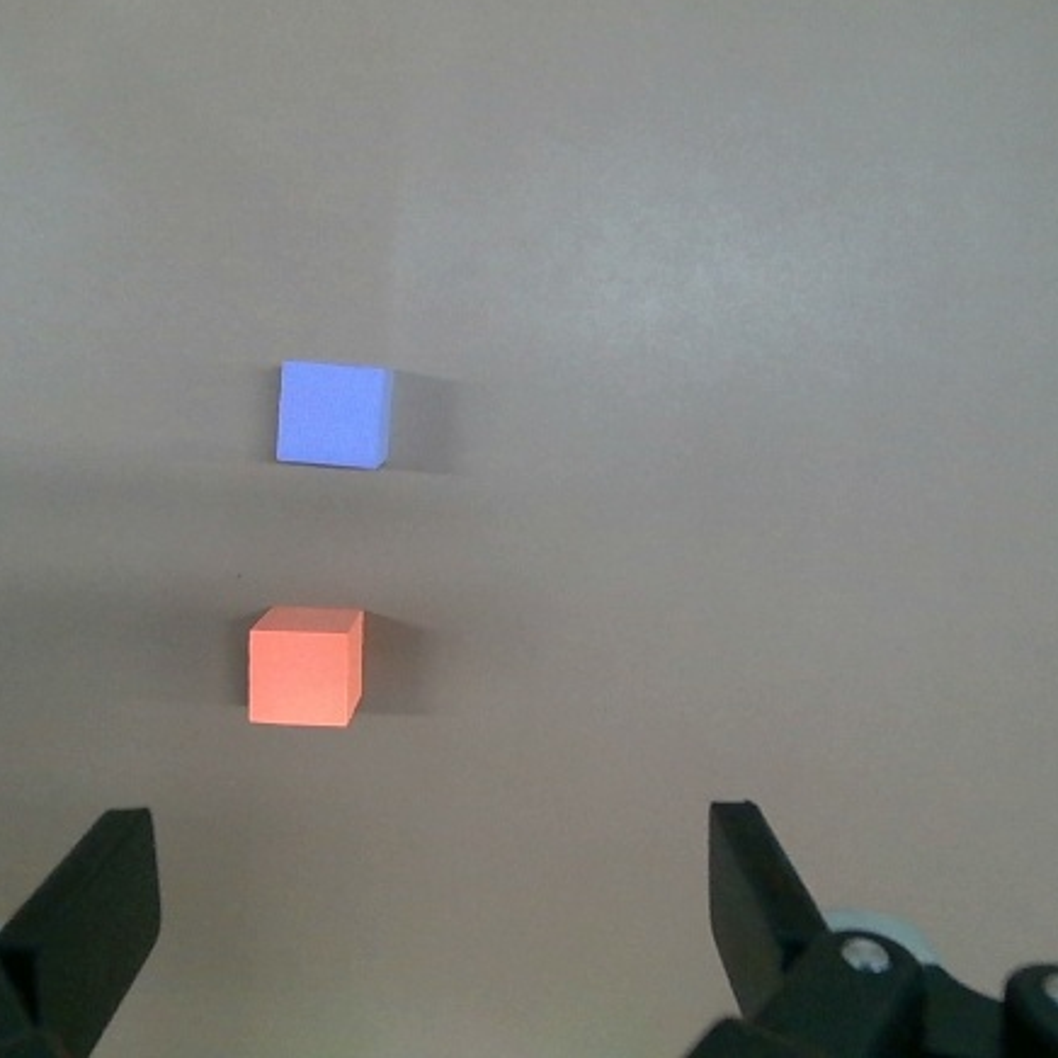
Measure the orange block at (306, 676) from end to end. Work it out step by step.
Actual size: about 7.6 cm
Endpoints: (306, 607), (306, 724)
Size in pixels = 724 - 607 = 117 px
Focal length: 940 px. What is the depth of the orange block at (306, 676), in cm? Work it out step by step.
Depth = focal length * actual size / size in pixels = 940 * 7.6 / 117 = 61.1 cm
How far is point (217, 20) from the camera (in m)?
0.588
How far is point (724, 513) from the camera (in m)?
0.625
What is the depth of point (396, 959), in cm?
67.3
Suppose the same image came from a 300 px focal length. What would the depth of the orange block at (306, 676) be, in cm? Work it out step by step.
Depth = focal length * actual size / size in pixels = 300 * 7.6 / 117 = 19.5 cm
